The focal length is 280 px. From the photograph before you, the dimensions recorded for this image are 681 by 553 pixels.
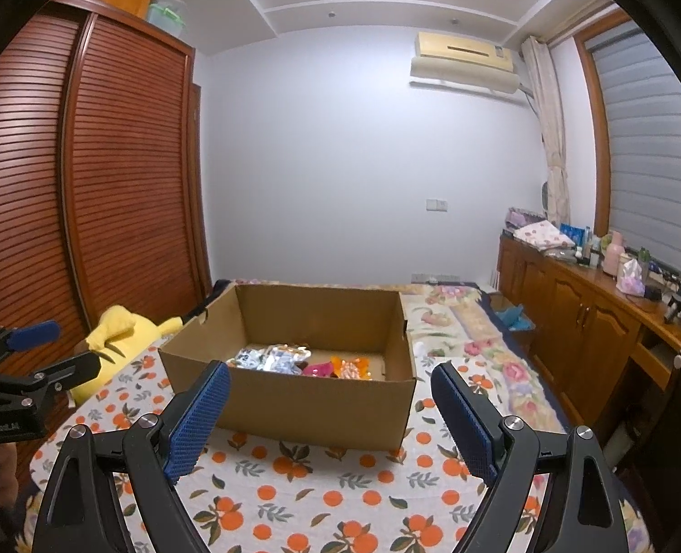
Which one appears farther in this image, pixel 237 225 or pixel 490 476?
pixel 237 225

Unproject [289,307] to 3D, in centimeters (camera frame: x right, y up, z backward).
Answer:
(-9.3, -5.6, -49.6)

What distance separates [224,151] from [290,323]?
6.831 feet

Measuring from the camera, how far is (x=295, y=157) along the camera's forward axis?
2.00 m

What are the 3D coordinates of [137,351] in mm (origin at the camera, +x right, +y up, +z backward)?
(-565, -206, -606)

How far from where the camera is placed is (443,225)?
6.833ft

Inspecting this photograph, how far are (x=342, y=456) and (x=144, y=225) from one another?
1102 mm

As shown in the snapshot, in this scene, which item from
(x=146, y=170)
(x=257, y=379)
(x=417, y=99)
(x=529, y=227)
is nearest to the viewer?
(x=257, y=379)

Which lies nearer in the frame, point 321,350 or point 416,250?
point 321,350

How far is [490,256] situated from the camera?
6.933ft

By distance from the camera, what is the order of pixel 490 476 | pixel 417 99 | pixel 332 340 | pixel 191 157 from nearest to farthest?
1. pixel 490 476
2. pixel 332 340
3. pixel 191 157
4. pixel 417 99

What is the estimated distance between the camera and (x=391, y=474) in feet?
0.84

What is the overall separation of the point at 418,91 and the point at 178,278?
2.07 meters

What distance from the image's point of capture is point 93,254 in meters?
0.65

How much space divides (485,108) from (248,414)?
2.45 m

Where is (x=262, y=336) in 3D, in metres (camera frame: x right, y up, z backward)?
(-0.151, -0.115, -0.518)

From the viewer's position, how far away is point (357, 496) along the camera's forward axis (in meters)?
0.23

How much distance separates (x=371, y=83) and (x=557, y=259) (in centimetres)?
178.5

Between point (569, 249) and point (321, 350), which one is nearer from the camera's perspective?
point (321, 350)

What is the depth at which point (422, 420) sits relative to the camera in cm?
33.6

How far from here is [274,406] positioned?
0.28m

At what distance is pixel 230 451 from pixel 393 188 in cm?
203.6

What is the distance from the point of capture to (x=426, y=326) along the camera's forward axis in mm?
1139
